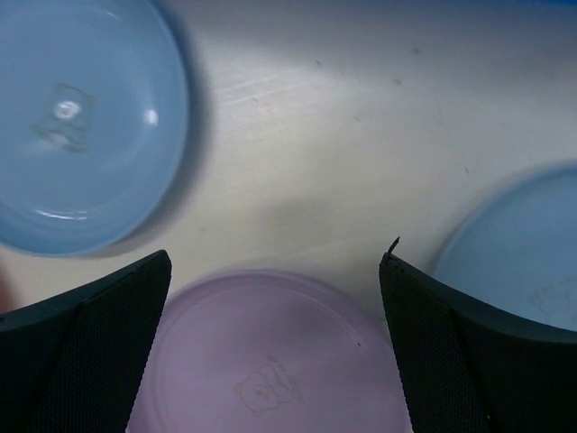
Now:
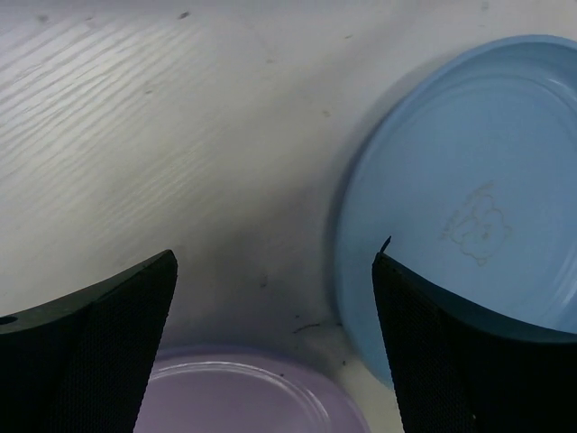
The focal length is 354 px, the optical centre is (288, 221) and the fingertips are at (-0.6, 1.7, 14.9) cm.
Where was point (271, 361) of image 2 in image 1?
[362, 323]
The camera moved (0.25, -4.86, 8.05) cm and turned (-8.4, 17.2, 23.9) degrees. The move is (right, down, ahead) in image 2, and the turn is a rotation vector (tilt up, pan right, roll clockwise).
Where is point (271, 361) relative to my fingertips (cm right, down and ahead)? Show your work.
Match in image 1: (362, 323)
Lens distortion: small
Without the rotation = (362, 323) rotated by (8.4, -17.2, -23.9) degrees = (279, 253)
Parallax in y = 253 − 361 = -108 px
Pixels from centre = 253 − 221 = 32 px
Depth = (focal length × move down − pixels from centre × move ahead) / parallax = (354 × (-4.86) − 32 × 8.05) / (-108) = (-1720.44 − 257.6) / (-108) = -1978.04 / (-108) = 18.3 cm
Right of the camera = (x − centre x) × depth / focal length = (271 − 288) × 18.3 / 354 = -0.9 cm
Down from the camera = (y − centre y) × depth / focal length = (361 − 221) × 18.3 / 354 = 7.2 cm
Offset = (right, down, depth) − fingertips = (-0.9, 7.2, 18.3) − (-0.6, 1.7, 14.9) = (-0.3, 5.5, 3.4) cm
Would the fingertips close on that exact spot? no
